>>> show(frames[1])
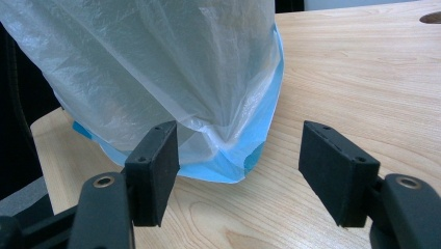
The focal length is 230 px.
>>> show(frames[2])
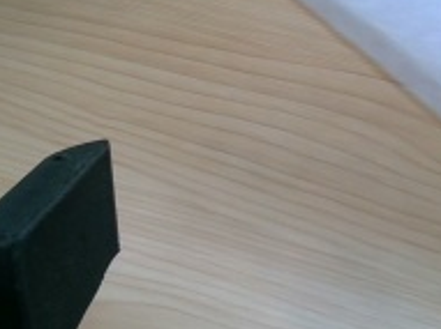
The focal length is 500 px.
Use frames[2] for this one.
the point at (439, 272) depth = 14.7 cm
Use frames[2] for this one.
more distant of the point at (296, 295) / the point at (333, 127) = the point at (333, 127)
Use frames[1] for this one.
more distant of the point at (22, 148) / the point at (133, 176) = the point at (22, 148)
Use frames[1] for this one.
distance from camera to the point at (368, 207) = 7.0 cm
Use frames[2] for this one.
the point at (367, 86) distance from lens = 20.3 cm
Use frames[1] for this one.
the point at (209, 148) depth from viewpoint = 18.3 cm
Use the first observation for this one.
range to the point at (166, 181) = 8.6 cm
